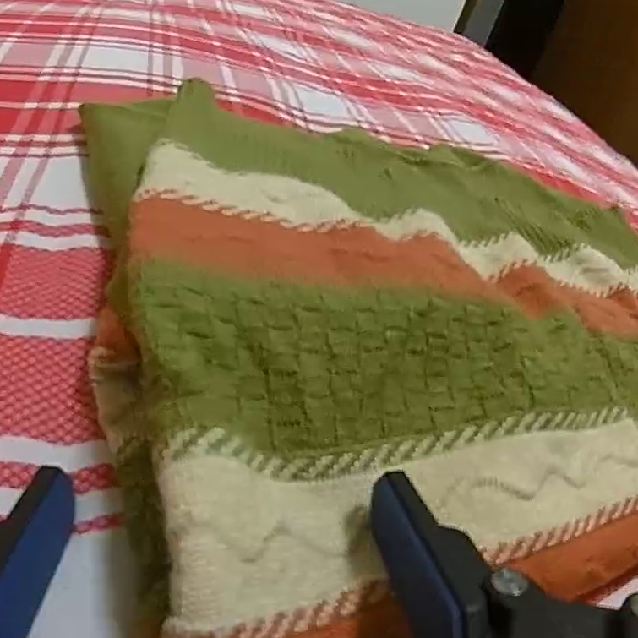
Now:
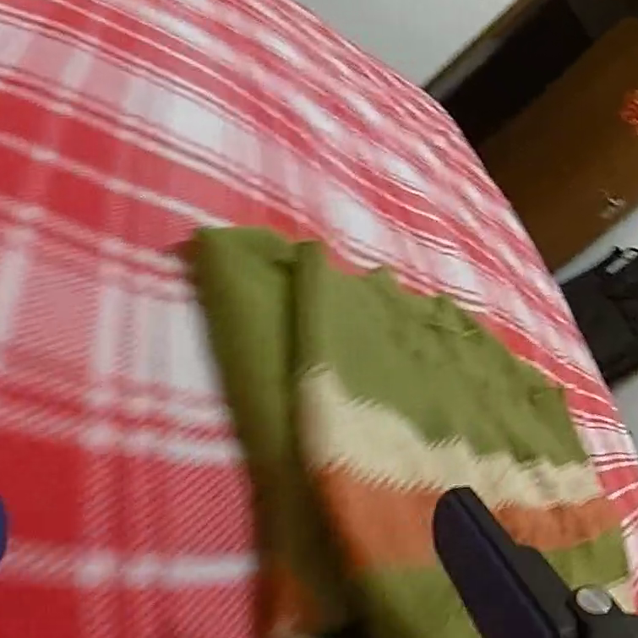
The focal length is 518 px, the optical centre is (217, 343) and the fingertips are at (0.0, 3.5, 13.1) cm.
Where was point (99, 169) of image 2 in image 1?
[14, 100]
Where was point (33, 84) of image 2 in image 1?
out of view
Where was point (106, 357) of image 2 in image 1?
out of view
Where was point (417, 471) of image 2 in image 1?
[343, 220]
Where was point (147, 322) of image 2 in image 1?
[27, 171]
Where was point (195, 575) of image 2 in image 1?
[22, 327]
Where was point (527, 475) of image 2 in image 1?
[564, 265]
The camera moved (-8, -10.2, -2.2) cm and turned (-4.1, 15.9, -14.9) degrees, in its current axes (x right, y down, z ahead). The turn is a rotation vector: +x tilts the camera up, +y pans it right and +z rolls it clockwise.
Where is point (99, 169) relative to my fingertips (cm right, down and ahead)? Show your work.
Match in image 1: (14, 100)
Lens distortion: too large to triangulate
Estimated depth: about 22.0 cm
Right of the camera: about -5.3 cm
Down from the camera: about -7.9 cm
Offset = (right, down, depth) - fingertips = (-5.3, -7.9, 22.0) - (0.0, 3.5, 13.1) = (-5.3, -11.4, 8.9) cm
Between the fingers? no
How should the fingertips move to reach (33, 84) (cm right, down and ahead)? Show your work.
Match in image 1: out of view, so can't triangulate
Estimated depth: about 22.3 cm
Right of the camera: about -9.2 cm
Down from the camera: about -12.9 cm
Offset = (right, down, depth) - fingertips = (-9.2, -12.9, 22.3) - (0.0, 3.5, 13.1) = (-9.2, -16.4, 9.2) cm
Between the fingers? no
